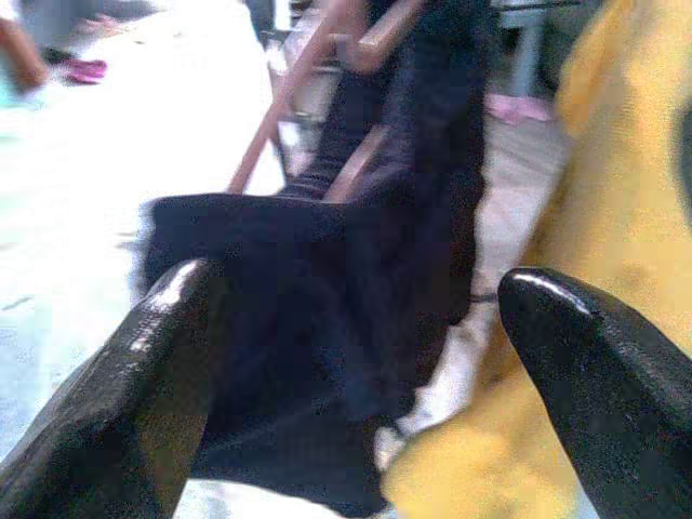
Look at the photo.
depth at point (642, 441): 2.5 inches.
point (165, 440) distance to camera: 2.6 inches.
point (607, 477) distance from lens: 2.8 inches.
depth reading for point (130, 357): 2.5 inches.
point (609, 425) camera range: 2.7 inches.
